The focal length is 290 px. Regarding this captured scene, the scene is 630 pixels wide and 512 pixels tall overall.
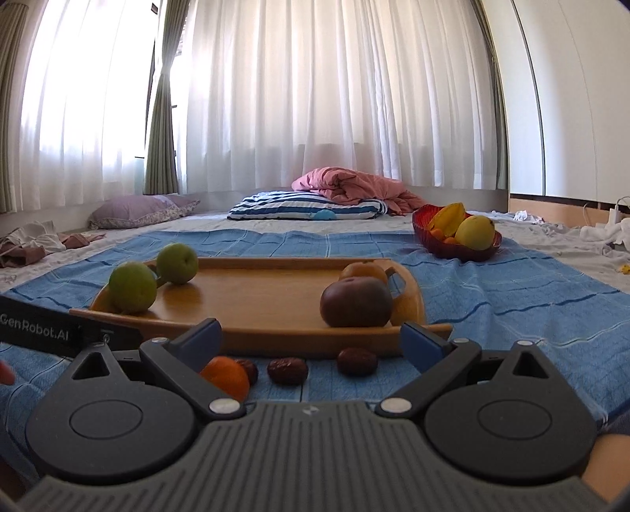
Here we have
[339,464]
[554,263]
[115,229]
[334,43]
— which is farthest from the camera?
[334,43]

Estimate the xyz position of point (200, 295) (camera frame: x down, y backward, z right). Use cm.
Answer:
(5.6, -34.9, -14.0)

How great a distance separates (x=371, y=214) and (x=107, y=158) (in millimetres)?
1428

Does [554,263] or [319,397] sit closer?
[319,397]

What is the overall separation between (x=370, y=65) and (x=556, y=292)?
5.901 feet

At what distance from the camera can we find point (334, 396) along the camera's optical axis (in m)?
0.18

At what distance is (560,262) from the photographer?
0.43 meters

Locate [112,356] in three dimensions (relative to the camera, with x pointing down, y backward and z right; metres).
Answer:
(0.032, -0.070, -0.060)

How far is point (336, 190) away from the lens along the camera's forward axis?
1284 millimetres

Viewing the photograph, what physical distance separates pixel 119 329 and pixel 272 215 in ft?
3.69

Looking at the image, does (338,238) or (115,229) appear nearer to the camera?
(338,238)

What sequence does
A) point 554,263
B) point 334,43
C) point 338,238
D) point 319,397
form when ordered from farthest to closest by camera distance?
point 334,43, point 338,238, point 554,263, point 319,397

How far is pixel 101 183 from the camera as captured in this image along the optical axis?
48.64 inches

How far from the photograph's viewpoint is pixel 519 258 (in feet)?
1.59

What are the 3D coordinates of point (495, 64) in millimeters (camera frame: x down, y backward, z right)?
(-1310, -1446, 1291)

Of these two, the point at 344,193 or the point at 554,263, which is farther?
the point at 344,193

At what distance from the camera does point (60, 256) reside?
59.9 centimetres

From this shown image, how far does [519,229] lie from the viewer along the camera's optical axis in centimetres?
85.9

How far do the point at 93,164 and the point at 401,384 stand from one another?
5.335 feet

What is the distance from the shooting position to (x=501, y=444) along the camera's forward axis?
0.125 feet

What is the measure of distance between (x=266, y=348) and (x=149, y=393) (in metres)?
0.17

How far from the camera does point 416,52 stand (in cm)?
154.3

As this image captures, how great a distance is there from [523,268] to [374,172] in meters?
1.44
